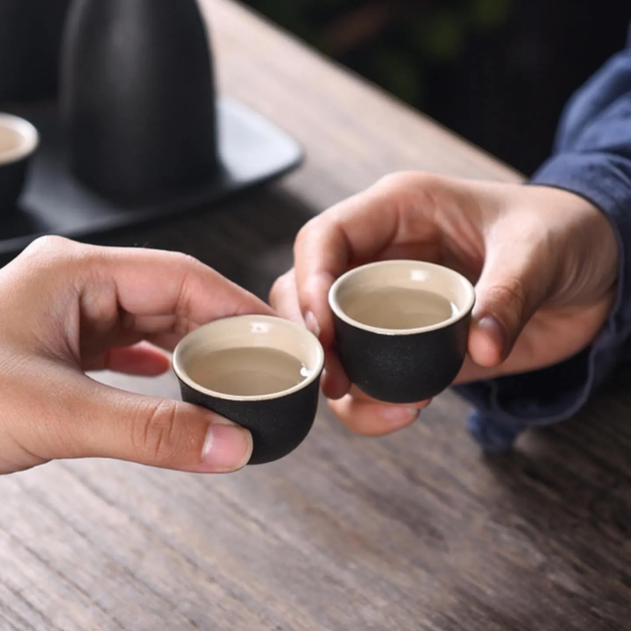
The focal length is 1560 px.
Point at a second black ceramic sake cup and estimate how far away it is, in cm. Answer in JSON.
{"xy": [267, 407], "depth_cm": 49.4}
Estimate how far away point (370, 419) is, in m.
0.59
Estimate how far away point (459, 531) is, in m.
0.57
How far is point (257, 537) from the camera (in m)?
0.56
